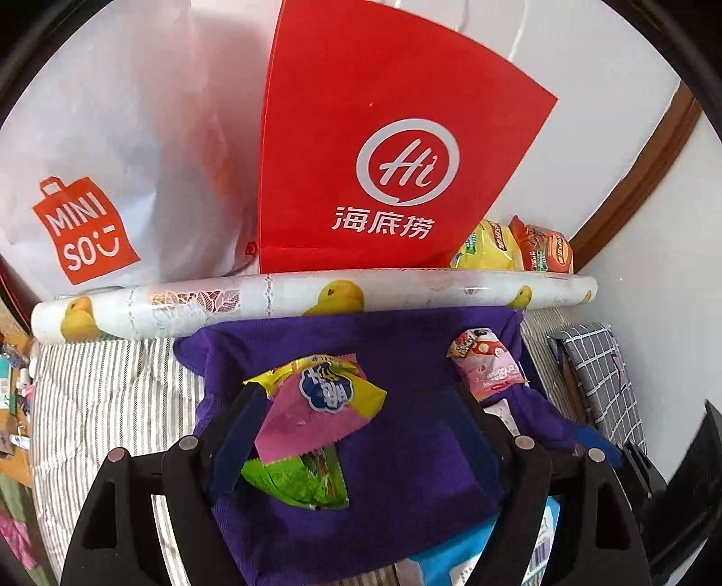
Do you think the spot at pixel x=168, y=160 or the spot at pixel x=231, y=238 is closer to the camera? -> spot at pixel x=168, y=160
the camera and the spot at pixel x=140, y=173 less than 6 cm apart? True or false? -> False.
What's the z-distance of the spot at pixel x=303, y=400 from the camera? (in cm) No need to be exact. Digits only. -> 15
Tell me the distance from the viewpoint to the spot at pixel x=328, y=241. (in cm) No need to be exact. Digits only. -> 25
